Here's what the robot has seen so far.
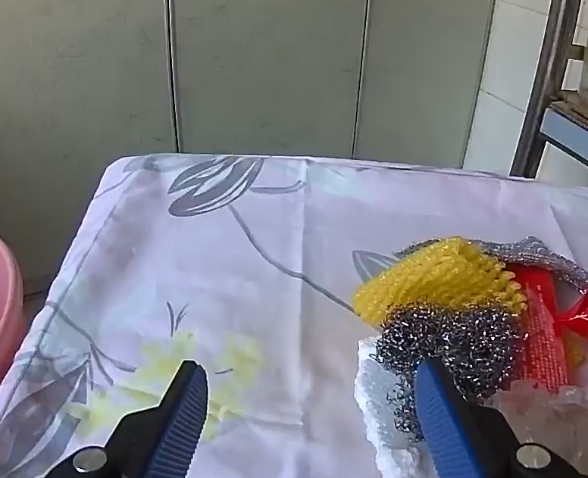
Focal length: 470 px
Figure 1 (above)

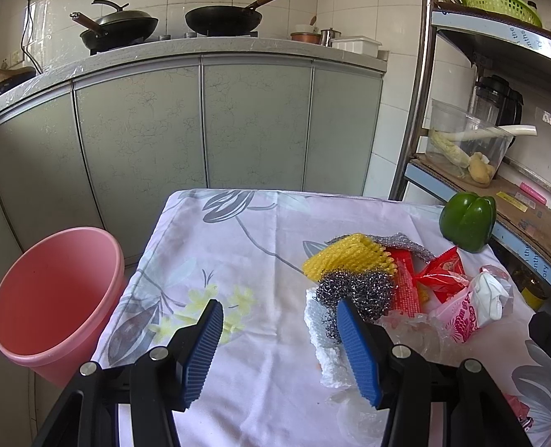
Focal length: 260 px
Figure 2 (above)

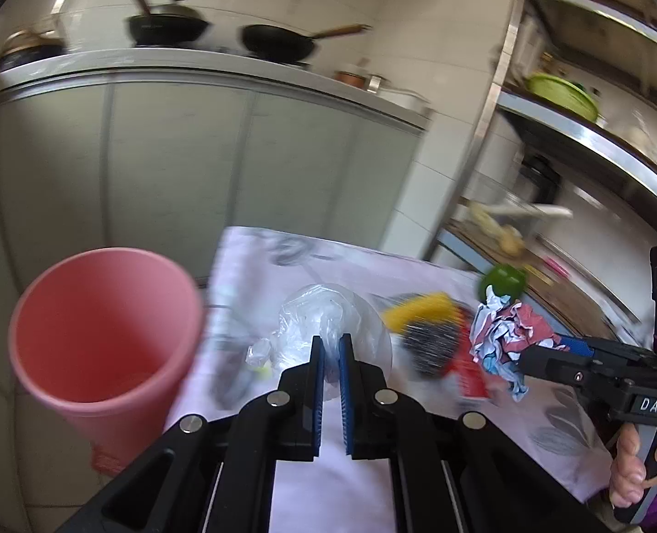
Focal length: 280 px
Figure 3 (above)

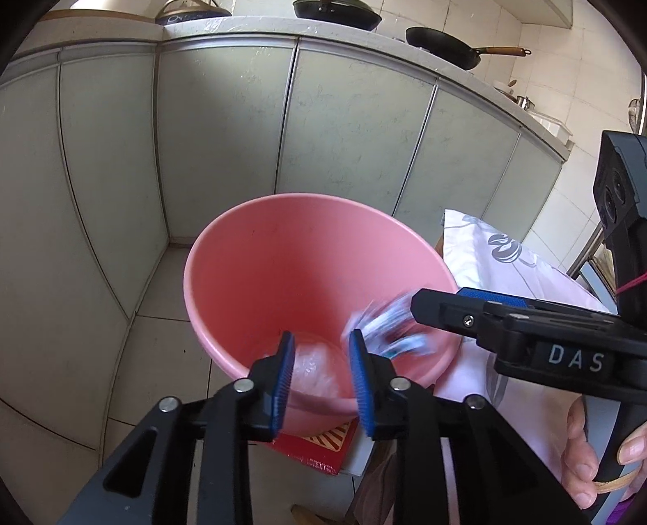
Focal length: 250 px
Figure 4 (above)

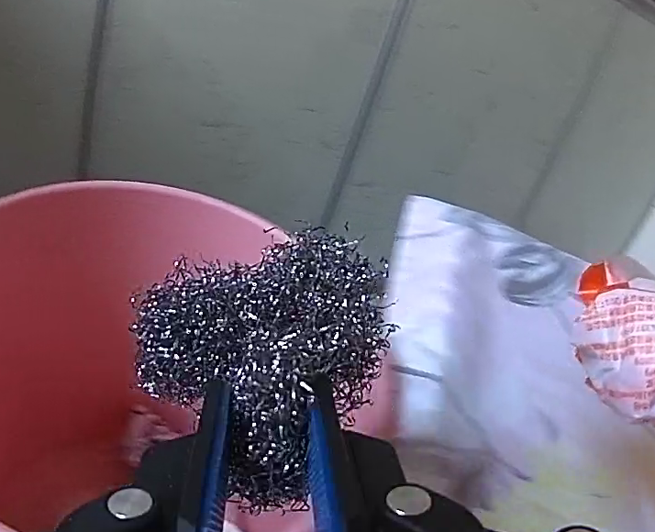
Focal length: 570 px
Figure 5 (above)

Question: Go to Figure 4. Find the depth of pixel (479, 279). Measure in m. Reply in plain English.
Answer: It's 0.221m away.

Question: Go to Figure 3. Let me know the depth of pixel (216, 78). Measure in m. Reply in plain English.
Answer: Somewhere near 0.573m.

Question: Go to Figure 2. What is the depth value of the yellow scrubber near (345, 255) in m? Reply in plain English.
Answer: I'd say 0.199m.

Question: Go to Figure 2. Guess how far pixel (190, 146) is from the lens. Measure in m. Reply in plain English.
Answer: Roughly 0.760m.

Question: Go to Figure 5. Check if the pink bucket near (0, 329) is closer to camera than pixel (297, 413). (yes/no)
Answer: No

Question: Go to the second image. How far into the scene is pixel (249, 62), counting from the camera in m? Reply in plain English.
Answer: Depth: 0.690m.

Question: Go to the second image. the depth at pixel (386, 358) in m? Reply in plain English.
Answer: I'd estimate 0.071m.

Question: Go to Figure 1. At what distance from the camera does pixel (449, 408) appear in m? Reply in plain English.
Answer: 0.091m.

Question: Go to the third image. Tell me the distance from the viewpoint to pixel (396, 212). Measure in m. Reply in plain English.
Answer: The camera is 1.289m from pixel (396, 212).

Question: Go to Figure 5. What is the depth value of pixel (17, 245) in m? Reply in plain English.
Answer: The camera is 0.270m from pixel (17, 245).

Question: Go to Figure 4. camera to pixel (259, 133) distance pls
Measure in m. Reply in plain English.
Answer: Around 0.609m.

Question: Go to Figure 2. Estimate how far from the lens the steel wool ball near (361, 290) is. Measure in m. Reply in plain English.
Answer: Roughly 0.188m from the viewpoint.

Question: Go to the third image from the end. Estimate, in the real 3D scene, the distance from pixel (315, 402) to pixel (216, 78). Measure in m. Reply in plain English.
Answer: It's about 0.778m.

